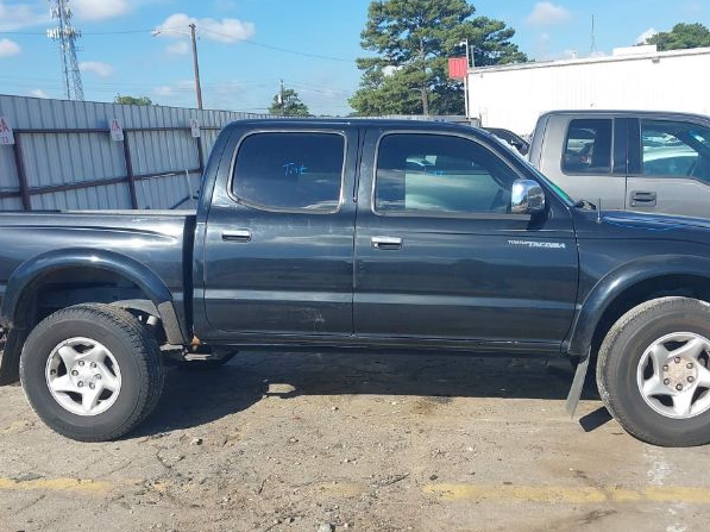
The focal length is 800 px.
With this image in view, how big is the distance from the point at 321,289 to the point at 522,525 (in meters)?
1.82

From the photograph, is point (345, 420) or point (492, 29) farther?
point (492, 29)

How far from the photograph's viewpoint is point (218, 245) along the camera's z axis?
484 centimetres

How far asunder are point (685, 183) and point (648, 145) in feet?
1.54

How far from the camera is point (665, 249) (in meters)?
4.55

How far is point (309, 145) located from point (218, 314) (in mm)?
1179

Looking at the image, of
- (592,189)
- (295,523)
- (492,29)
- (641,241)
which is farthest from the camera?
(492,29)

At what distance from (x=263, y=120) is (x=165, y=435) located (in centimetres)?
206

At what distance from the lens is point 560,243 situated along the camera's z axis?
4624 millimetres

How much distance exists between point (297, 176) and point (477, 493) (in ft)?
7.10

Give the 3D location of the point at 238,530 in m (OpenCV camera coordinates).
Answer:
(-0.55, 1.25, 3.77)

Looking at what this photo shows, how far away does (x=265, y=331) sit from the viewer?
492 cm

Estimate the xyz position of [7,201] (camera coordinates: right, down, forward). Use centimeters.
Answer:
(-536, -99, 1265)

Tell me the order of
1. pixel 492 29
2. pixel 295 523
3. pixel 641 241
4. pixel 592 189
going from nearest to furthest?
1. pixel 295 523
2. pixel 641 241
3. pixel 592 189
4. pixel 492 29

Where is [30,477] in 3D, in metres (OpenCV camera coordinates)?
(-1.80, 1.18, 4.48)

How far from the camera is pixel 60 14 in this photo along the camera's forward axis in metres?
55.3

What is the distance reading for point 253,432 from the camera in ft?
16.5

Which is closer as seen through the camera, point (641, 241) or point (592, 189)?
point (641, 241)

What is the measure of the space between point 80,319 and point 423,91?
175 ft

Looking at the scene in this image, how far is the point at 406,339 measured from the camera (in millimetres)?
4814

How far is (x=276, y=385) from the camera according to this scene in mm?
5956

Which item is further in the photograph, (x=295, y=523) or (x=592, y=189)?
(x=592, y=189)

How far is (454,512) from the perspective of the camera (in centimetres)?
387
